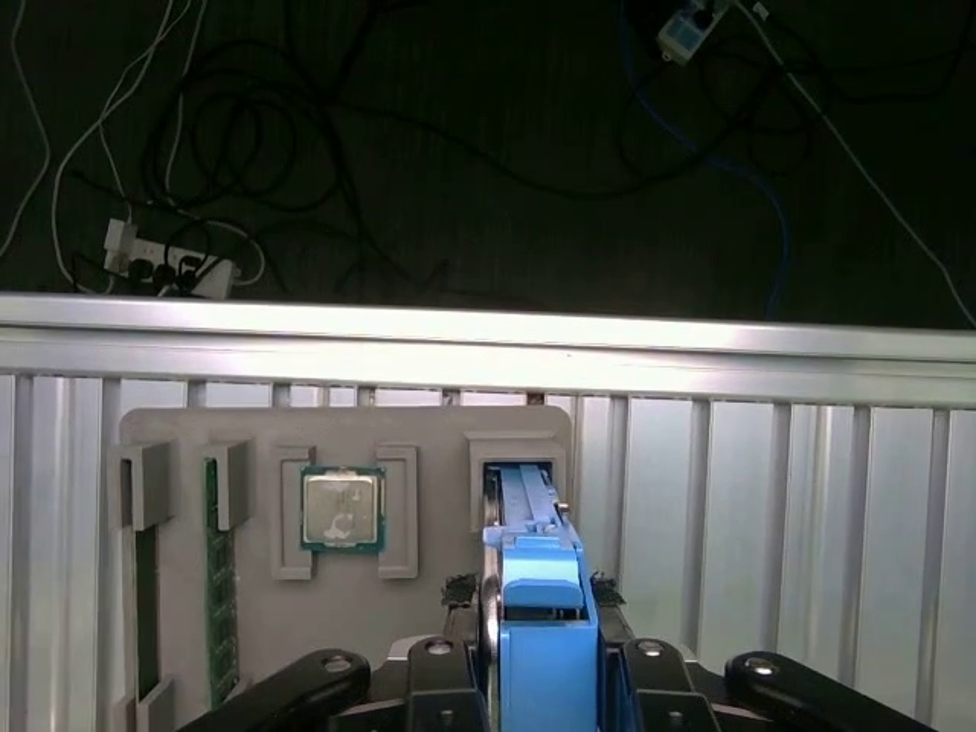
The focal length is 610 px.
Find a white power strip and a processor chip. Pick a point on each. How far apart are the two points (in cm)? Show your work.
White power strip: pixel (124, 247), depth ≈ 104.7 cm
Processor chip: pixel (340, 496), depth ≈ 26.1 cm
Difference across the image ≈ 63.5 cm
Depth difference = 104.7 - 26.1 = 78.6 cm
Total distance = sqrt(difference across the image^2 + depth difference^2) = sqrt(63.5^2 + 78.6^2) = 101.0 cm
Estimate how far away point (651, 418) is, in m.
0.284
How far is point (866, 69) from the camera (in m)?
1.097
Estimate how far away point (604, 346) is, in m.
0.284
